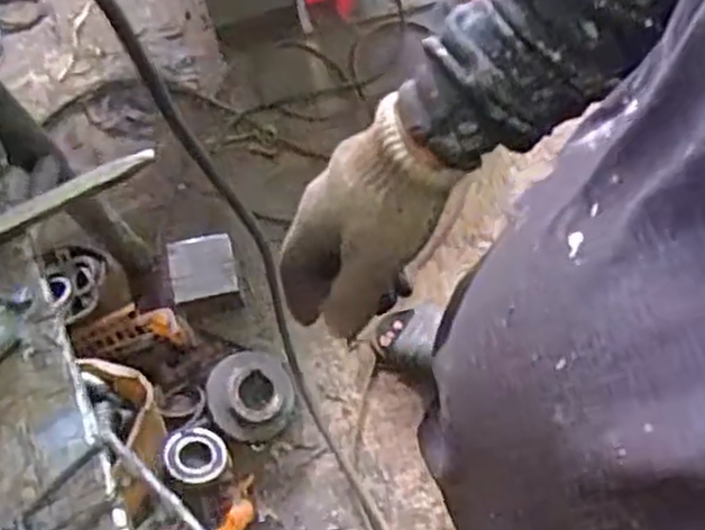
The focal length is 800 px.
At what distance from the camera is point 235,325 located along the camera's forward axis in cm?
129.6

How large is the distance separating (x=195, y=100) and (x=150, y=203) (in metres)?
0.210

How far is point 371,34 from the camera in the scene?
143.6cm

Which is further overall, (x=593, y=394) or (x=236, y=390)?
(x=236, y=390)

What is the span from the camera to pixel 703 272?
0.238 metres

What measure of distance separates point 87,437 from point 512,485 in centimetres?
20.7

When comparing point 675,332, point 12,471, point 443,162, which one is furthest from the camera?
point 443,162

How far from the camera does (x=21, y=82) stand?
143.8 centimetres

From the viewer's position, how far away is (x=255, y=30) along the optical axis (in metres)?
1.410

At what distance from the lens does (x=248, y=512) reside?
46.87 inches

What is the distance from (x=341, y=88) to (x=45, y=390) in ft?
3.681

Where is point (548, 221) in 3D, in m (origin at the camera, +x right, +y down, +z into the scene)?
(0.077, -0.017, 0.314)

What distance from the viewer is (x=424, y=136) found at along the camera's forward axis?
418 mm

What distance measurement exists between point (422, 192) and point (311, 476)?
0.882 metres

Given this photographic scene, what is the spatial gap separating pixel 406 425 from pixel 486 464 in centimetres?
96.0

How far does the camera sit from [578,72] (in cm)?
40.8

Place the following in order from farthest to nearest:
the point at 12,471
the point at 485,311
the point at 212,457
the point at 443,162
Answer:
the point at 212,457 → the point at 443,162 → the point at 12,471 → the point at 485,311

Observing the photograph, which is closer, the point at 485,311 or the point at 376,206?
the point at 485,311

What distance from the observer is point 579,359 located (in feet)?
0.891

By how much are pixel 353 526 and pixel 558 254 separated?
100.8 centimetres

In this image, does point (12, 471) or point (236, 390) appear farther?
point (236, 390)

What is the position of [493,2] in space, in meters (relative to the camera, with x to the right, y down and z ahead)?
(0.072, -0.134, 0.407)

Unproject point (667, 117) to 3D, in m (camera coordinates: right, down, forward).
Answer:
(0.099, -0.047, 0.253)
